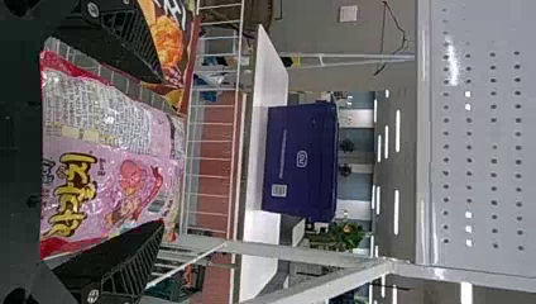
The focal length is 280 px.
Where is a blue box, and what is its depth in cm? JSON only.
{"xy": [302, 136], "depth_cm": 124.8}
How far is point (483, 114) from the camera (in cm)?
32.3
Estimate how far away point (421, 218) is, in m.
0.33
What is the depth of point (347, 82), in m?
2.47
